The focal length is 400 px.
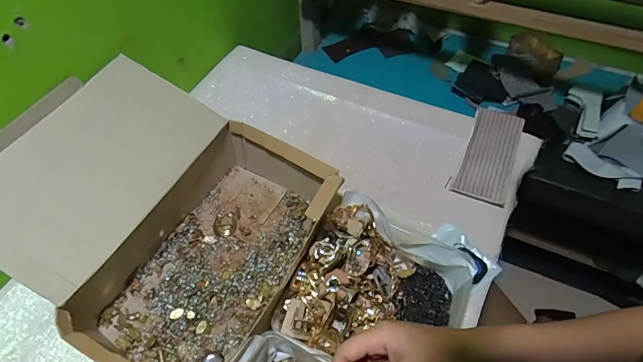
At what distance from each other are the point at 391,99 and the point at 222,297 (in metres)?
0.448

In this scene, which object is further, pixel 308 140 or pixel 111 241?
pixel 308 140

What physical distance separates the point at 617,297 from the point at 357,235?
44.15 inches

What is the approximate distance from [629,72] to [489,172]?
1.897 ft

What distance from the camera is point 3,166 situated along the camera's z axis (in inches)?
18.98

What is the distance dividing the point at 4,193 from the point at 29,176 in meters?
0.032

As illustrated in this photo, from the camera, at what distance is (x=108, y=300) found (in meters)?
0.529

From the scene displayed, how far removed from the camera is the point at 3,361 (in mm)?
496

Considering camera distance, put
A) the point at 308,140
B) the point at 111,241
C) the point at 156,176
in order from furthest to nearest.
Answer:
1. the point at 308,140
2. the point at 156,176
3. the point at 111,241

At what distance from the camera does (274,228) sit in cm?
60.2

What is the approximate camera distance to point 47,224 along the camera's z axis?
1.546ft

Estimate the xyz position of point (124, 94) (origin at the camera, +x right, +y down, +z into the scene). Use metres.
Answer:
(-0.274, -0.120, 0.559)

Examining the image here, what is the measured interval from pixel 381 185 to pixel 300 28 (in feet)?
1.786

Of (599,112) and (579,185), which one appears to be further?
(599,112)

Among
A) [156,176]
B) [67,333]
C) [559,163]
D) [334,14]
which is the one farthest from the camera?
[334,14]

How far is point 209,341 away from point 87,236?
0.198 metres

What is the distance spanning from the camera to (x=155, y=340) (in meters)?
0.502

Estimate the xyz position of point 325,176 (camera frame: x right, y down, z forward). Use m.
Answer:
(0.005, -0.007, 0.542)

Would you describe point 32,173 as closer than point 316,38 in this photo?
Yes

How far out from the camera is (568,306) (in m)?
1.232

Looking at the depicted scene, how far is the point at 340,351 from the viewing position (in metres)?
0.330

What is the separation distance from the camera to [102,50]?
58.2cm

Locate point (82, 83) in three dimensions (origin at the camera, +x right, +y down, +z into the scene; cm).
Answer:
(-32.9, -13.4, 55.1)
